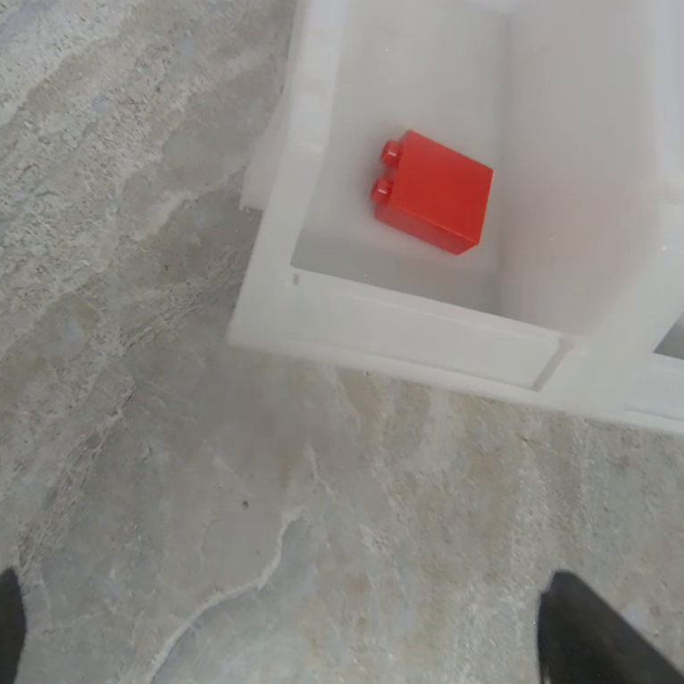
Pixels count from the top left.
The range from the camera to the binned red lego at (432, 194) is 9.0 inches.
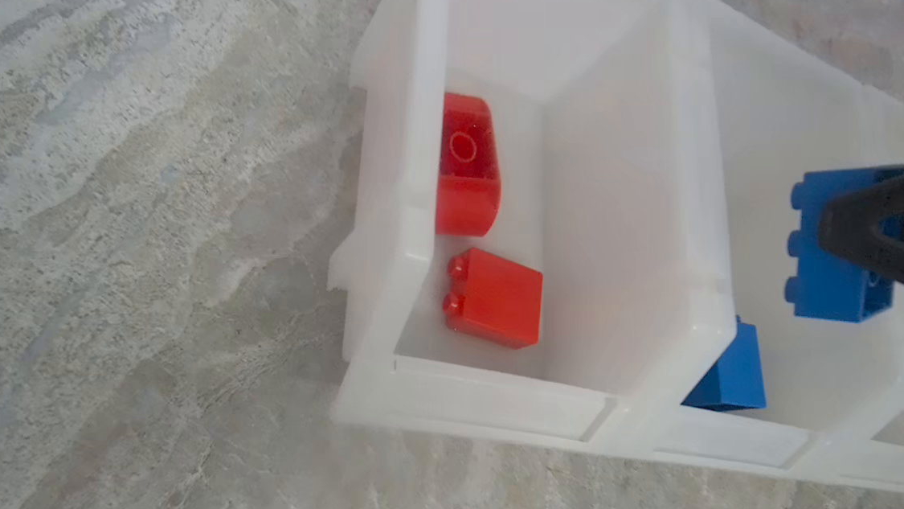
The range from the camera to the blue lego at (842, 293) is 7.3 inches.
